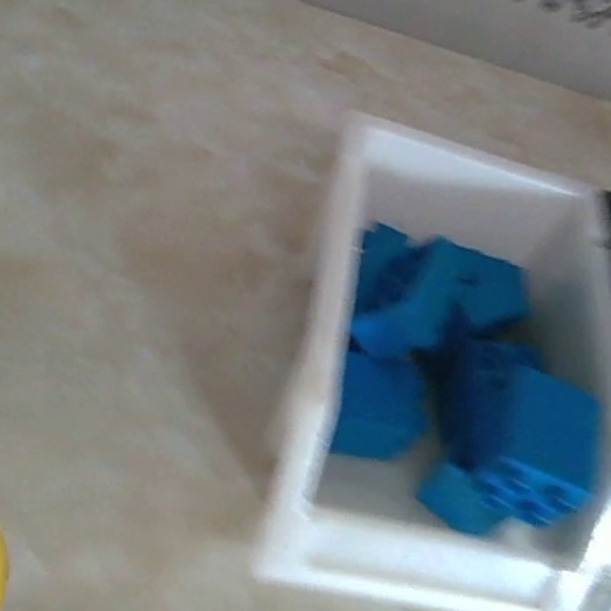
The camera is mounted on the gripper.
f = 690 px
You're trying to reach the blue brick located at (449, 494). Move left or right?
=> Right.
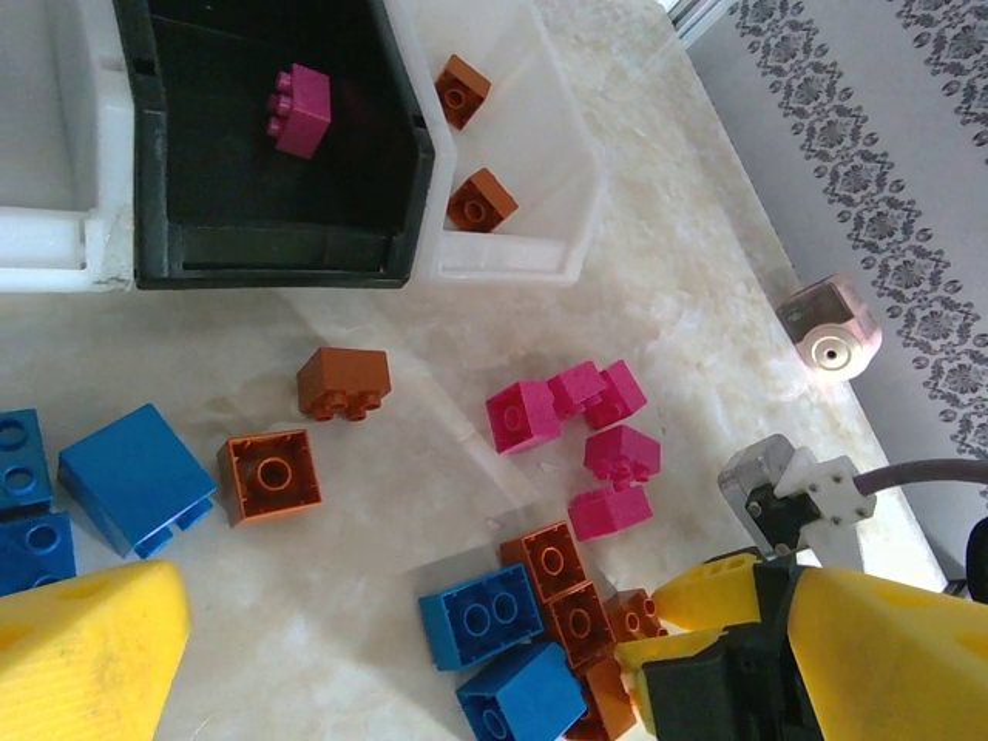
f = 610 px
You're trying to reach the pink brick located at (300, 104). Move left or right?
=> Left.
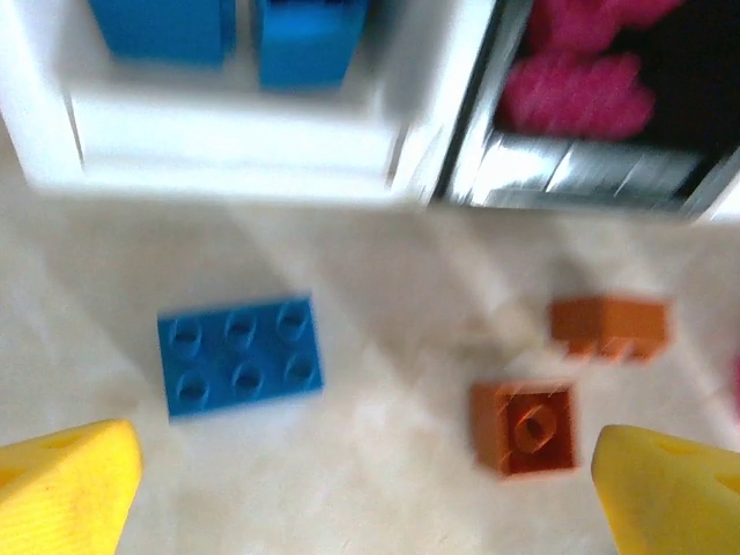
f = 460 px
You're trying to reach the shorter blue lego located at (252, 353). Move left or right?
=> Left.
